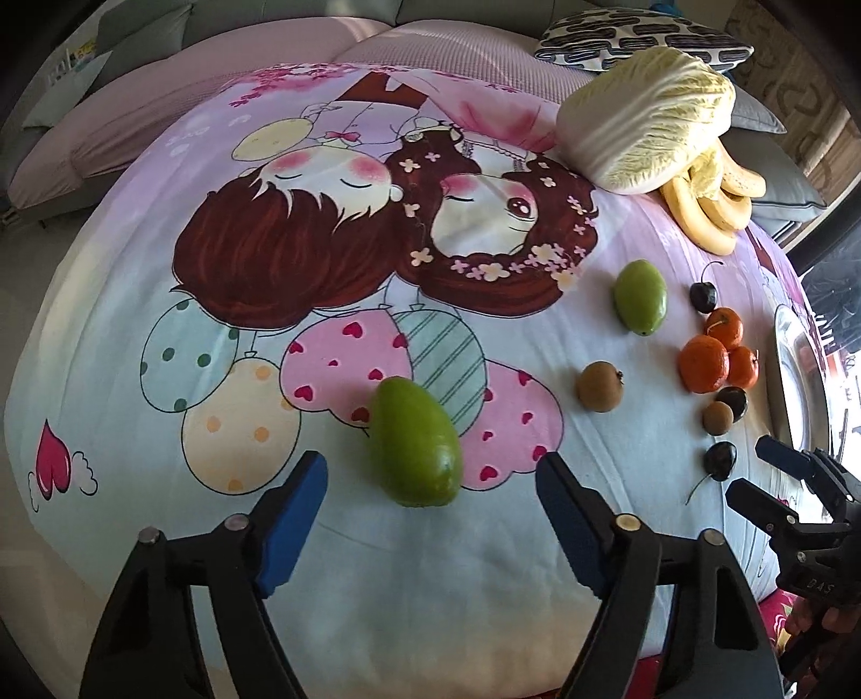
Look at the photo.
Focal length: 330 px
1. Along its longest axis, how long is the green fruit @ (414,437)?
5.2 cm
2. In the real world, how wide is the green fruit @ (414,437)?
3.4 cm
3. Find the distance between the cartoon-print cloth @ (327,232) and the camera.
17.4 cm
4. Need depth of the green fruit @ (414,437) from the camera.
12.0 cm
